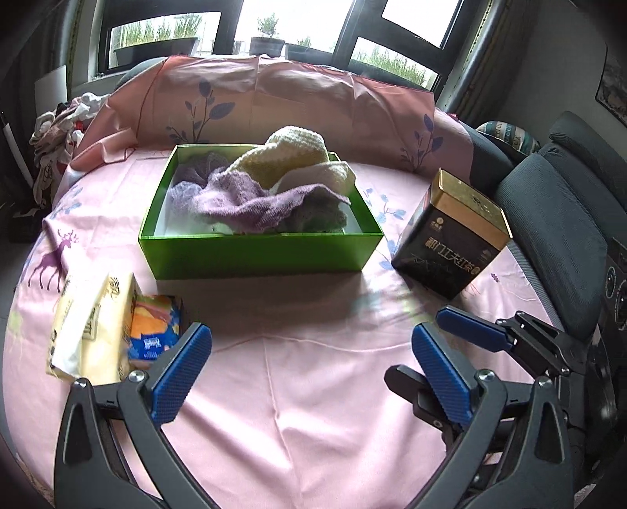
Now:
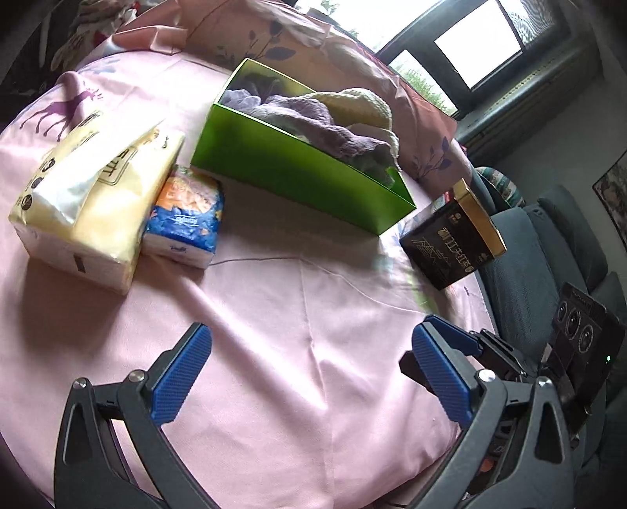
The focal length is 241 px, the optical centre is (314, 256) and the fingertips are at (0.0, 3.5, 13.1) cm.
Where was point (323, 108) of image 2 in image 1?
[244, 178]
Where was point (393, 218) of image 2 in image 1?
[368, 250]
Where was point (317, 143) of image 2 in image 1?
[238, 228]
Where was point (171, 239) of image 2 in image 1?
[146, 360]
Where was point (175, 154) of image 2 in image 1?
[128, 294]
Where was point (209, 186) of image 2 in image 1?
[165, 305]
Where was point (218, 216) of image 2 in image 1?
[176, 330]
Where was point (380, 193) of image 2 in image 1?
[332, 240]
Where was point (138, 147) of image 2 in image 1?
[100, 302]
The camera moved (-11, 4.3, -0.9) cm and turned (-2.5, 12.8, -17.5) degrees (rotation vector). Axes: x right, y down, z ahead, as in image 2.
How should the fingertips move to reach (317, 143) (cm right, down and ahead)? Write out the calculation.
Match in image 1: (238, 228)
Lens distortion: small
Corrected for the turn = (238, 228) rotated by (2.5, -12.8, 17.5) degrees = (189, 181)
Parallax in x = 189 - 317 = -128 px
Pixels from centre = 189 - 314 = -125 px
Depth = (focal length * move right - pixels from centre * move ahead) / parallax = (241 * (-11) - (-125) * (-0.9)) / (-128) = (-2651 - 112.5) / (-128) = -2763.5 / (-128) = 21.6 cm
Right of the camera: about 0.3 cm
Down from the camera: about -11.0 cm
Offset = (right, down, depth) - fingertips = (0.3, -11.0, 21.6) - (0.0, 3.5, 13.1) = (0.3, -14.5, 8.5) cm
Would closing now pinch that exact spot? no
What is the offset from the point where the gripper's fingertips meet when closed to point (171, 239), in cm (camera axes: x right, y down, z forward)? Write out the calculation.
Match in image 1: (146, 360)
Lens distortion: too large to triangulate
Depth by eye: about 13.2 cm
Right of the camera: about -9.0 cm
Down from the camera: about -1.1 cm
Offset = (right, down, depth) - fingertips = (-9.0, -1.1, 13.2) - (0.0, 3.5, 13.1) = (-9.0, -4.6, 0.1) cm
Would closing now pinch that exact spot? no
